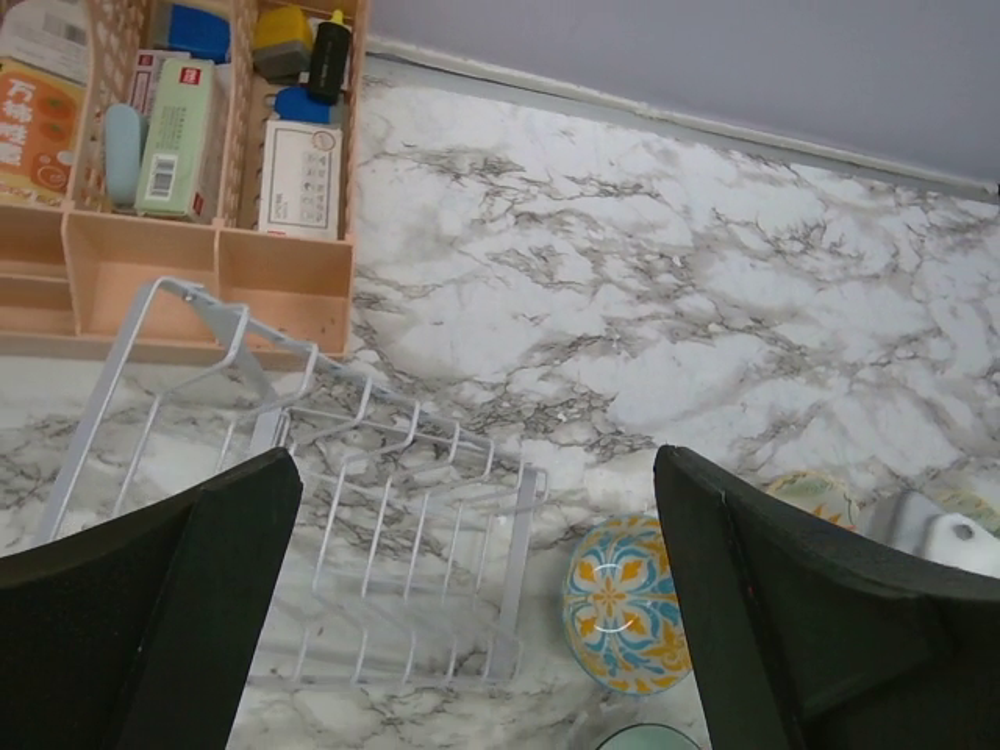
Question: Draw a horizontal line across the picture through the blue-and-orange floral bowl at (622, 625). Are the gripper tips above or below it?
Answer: above

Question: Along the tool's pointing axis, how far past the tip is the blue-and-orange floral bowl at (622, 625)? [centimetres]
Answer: 7.4 centimetres

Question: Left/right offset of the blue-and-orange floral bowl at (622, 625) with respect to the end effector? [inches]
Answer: 3.8 inches right

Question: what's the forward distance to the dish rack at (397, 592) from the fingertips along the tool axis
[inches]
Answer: 3.2 inches

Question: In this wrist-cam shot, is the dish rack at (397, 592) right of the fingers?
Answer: nope

